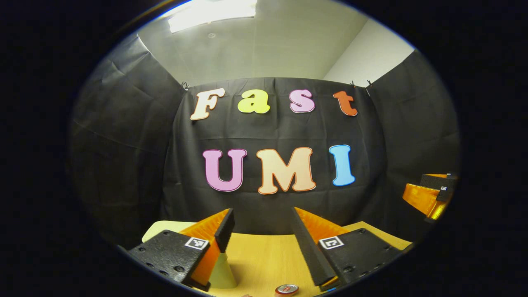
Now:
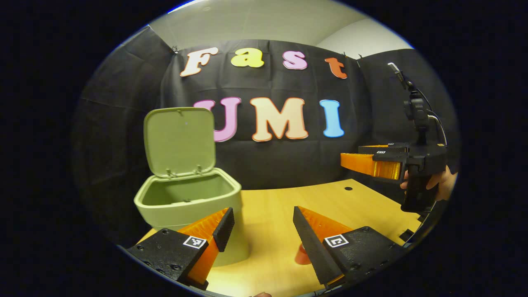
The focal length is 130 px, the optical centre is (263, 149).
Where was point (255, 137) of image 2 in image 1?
[260, 190]
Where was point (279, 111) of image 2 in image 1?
[286, 163]
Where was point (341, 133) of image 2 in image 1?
[352, 179]
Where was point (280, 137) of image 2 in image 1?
[286, 189]
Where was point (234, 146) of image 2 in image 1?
[241, 197]
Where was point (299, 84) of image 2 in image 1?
[307, 131]
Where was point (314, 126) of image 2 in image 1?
[322, 176]
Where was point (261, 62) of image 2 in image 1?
[267, 107]
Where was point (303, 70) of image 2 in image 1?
[310, 113]
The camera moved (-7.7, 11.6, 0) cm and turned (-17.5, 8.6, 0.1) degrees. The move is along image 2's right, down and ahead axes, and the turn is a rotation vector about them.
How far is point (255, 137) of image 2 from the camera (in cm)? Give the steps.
In image 1: (260, 190)
Lens distortion: too large to triangulate
Depth ≈ 75.4 cm
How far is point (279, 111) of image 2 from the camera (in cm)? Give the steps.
In image 1: (286, 163)
Lens distortion: too large to triangulate
Depth ≈ 73.6 cm
